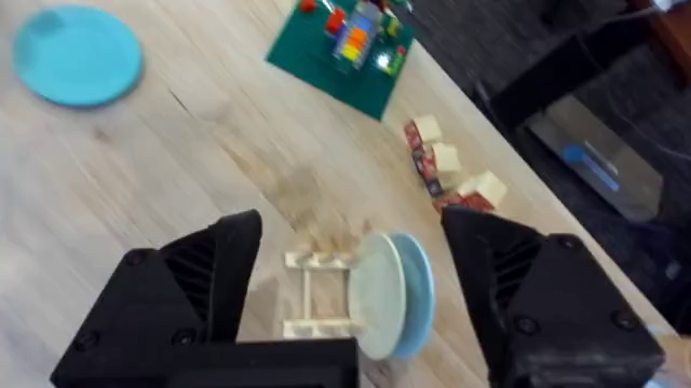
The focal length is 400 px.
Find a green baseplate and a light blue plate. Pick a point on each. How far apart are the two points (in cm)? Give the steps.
Green baseplate: pixel (300, 54), depth: about 49.4 cm
Light blue plate: pixel (414, 258), depth: about 36.5 cm
Offset in the image plane: about 26.2 cm
Depth offset = 49.4 - 36.5 = 12.9 cm
Distance = sqrt(offset in the image plane^2 + depth offset^2) = sqrt(26.2^2 + 12.9^2) = 29.2 cm
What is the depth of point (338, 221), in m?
0.451
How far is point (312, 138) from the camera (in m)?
0.469
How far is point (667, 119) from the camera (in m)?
2.035
